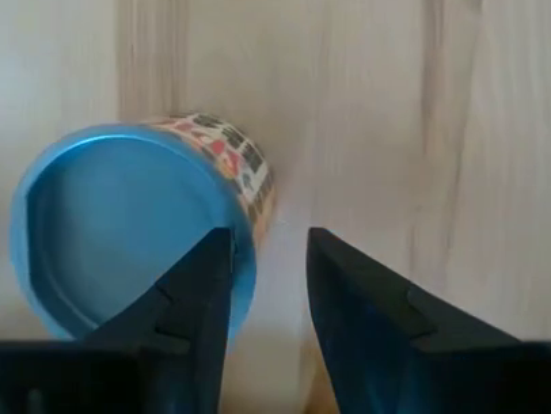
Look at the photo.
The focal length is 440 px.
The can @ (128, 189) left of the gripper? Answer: yes
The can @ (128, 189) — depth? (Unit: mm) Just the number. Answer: 105
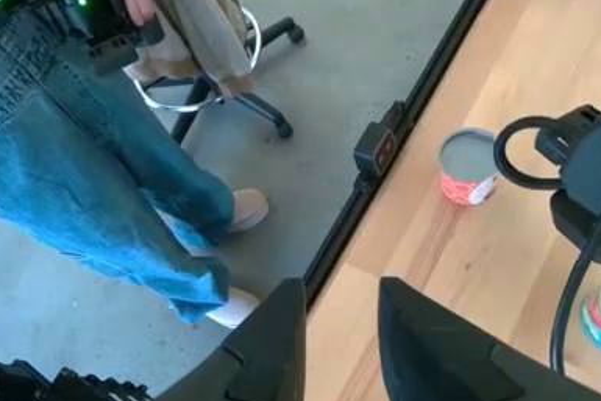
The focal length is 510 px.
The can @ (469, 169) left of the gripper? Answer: no
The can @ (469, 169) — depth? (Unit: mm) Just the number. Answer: 515
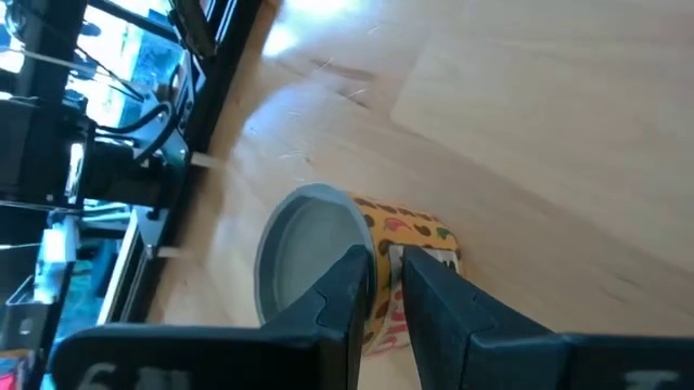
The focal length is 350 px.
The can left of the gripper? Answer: yes
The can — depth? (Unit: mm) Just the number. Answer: 128
